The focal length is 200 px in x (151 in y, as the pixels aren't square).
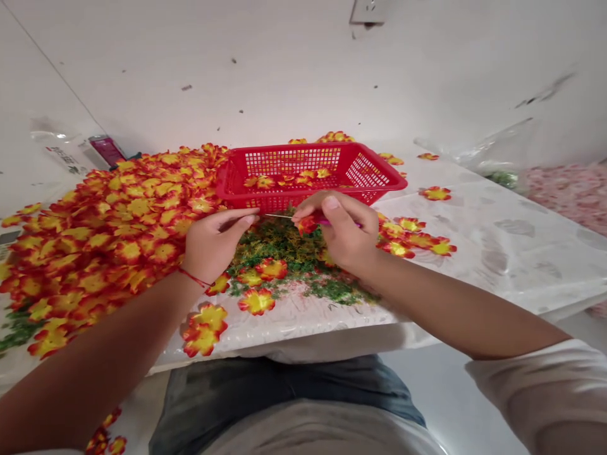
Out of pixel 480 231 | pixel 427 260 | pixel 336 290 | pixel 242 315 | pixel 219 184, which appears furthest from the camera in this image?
pixel 480 231

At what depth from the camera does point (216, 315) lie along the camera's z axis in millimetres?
263

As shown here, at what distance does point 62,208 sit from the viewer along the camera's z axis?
32.7 centimetres

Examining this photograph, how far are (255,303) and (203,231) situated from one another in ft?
0.521

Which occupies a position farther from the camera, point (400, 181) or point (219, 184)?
point (400, 181)

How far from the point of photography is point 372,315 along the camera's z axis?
0.304 metres

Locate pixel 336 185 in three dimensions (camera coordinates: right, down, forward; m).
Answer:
(0.080, -0.143, 0.533)

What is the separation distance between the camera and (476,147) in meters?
0.964

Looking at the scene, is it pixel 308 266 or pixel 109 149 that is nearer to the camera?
pixel 308 266

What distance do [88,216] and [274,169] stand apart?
1.500ft

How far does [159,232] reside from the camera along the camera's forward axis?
0.955 ft

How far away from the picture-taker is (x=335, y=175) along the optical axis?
555mm

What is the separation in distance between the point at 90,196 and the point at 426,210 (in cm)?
72.3

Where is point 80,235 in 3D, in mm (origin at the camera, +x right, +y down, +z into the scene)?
(-386, 18, 276)

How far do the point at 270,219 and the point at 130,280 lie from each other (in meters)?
0.256

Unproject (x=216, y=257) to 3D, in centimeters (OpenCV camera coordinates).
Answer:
(-11.5, 5.3, 24.7)

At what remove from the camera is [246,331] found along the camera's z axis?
25.8 centimetres

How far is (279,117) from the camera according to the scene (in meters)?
0.628

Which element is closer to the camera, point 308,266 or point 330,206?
point 330,206

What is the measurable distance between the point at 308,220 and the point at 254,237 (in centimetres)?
15.4

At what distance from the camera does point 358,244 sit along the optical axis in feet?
0.733

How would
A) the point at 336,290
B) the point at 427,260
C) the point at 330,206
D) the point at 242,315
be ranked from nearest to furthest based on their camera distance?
the point at 330,206
the point at 242,315
the point at 336,290
the point at 427,260

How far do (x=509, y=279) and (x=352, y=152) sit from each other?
43.6cm
